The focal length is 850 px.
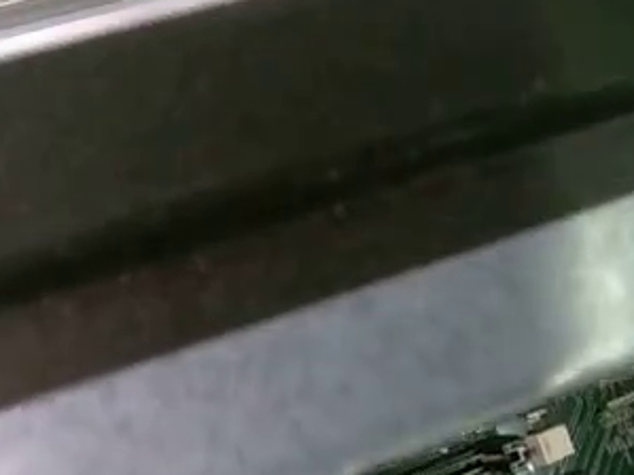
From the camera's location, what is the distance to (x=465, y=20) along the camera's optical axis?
34 millimetres

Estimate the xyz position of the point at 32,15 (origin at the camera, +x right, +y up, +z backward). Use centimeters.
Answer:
(-7.0, 5.4, -20.6)

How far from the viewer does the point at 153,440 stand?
0.03 metres

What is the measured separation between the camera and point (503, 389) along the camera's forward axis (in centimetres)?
3.2

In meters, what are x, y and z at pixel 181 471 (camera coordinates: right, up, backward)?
(-0.005, -0.008, -0.029)

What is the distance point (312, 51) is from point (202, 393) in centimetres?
1.3

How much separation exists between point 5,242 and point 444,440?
17 mm

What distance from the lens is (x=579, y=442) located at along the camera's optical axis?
0.19 metres

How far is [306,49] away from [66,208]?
1.1cm

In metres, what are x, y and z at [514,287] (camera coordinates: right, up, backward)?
(0.008, -0.002, -0.033)

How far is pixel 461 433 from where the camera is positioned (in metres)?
0.03

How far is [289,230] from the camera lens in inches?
1.24

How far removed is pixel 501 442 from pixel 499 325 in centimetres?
15.6

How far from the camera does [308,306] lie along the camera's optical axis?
31 mm

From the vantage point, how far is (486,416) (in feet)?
0.10

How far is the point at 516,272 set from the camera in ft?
0.11
